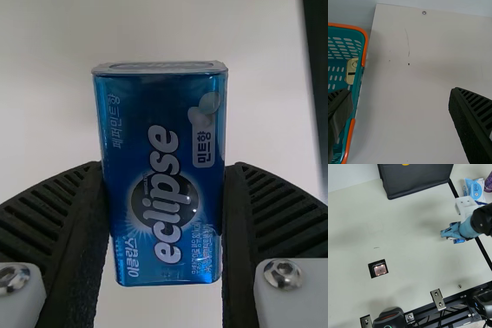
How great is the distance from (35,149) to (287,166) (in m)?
0.150

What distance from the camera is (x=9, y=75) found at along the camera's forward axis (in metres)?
0.195

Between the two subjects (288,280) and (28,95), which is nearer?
(288,280)

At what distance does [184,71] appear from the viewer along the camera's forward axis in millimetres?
91

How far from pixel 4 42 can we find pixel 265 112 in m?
0.151

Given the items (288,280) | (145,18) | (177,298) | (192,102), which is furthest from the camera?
(177,298)

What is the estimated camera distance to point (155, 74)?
91mm

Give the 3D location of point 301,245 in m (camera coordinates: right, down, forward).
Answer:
(0.031, 0.018, 0.076)

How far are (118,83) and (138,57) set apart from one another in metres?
0.103

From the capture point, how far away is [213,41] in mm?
184

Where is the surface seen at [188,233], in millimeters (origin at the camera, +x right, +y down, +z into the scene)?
(8, 22, 110)

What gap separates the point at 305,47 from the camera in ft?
0.596

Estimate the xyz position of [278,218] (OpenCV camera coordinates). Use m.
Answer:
(0.029, 0.014, 0.085)

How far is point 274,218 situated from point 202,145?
0.029m

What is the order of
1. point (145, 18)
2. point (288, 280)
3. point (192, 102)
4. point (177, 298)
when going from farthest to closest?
point (177, 298), point (145, 18), point (192, 102), point (288, 280)

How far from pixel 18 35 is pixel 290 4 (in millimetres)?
149

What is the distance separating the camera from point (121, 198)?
107 mm

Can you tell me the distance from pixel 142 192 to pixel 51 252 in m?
0.034

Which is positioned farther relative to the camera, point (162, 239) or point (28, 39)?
point (28, 39)

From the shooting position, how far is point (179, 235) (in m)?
0.111

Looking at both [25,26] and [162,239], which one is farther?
[25,26]

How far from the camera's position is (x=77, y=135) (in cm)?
20.3

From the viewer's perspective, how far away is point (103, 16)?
184 mm
